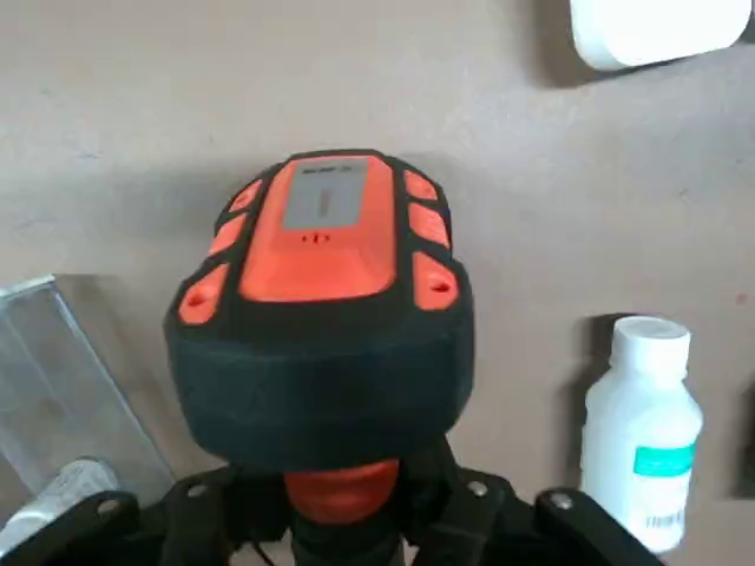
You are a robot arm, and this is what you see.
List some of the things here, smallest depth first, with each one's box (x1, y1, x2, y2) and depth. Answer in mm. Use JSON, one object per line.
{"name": "white plastic container", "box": [571, 0, 753, 71], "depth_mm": 154}
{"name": "white plastic bottle", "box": [582, 316, 703, 553], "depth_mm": 188}
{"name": "white plastic container", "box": [0, 459, 119, 558], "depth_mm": 223}
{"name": "clear plastic container", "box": [0, 276, 173, 519], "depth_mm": 227}

